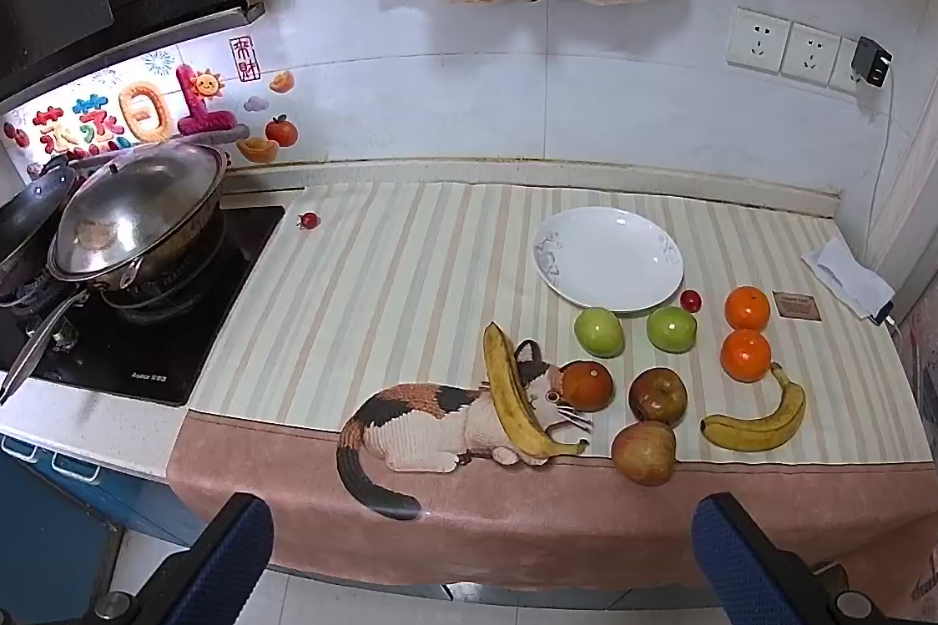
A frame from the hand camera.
(1) Is the persimmon-like fruit more than 1 in in width? True or false?
Solution: True.
(2) How far back from the lens is the folded cloth (inches)? Round it. Number only.
Solution: 26
(3) Farther one, the empty white plate or the persimmon-like fruit?
Solution: empty white plate
(4) Need depth of the lidded wok from the camera. Answer in inches. Round it. Number only.
Solution: 22
